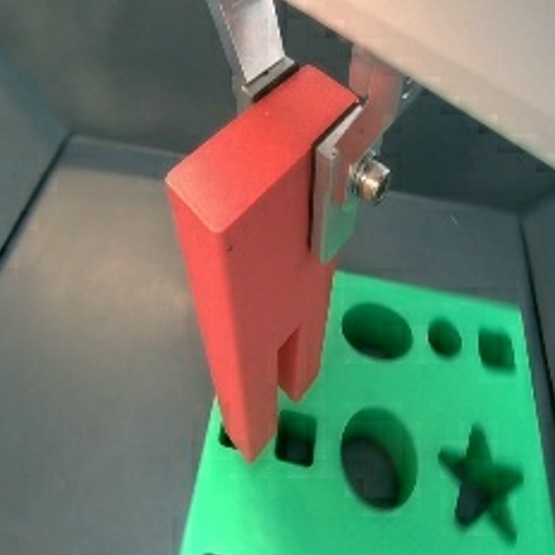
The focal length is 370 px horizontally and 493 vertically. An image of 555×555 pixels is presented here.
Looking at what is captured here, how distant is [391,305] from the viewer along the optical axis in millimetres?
305

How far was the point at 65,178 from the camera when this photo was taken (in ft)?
1.431

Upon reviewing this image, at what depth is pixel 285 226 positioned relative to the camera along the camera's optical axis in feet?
0.402

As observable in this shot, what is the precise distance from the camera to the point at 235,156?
0.111 m

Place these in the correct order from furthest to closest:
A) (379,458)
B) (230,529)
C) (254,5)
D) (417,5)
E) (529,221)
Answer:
1. (529,221)
2. (379,458)
3. (230,529)
4. (254,5)
5. (417,5)

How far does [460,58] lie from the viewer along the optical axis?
0.068 meters

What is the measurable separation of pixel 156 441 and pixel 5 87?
1.160 feet

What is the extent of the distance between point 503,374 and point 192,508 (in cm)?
23.7

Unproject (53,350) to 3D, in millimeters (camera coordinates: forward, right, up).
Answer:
(340, -205, -50)

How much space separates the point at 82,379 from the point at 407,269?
12.59 inches

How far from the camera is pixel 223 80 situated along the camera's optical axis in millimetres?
396

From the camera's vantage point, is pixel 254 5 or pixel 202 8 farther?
pixel 202 8

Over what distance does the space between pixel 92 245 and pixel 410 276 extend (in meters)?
0.331

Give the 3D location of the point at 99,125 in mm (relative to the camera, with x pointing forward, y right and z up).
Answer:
(455, -217, 139)

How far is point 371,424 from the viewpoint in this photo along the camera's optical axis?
11.18 inches

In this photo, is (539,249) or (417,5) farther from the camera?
(539,249)

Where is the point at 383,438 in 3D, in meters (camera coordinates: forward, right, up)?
(0.289, 0.083, -0.095)

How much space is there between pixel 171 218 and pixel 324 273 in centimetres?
28.3

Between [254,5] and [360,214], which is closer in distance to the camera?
[254,5]

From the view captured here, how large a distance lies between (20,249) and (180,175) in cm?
36.9

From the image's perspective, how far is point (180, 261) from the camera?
0.384 metres

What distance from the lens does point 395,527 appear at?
9.21 inches

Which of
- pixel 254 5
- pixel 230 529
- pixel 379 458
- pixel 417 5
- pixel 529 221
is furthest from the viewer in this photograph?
pixel 529 221
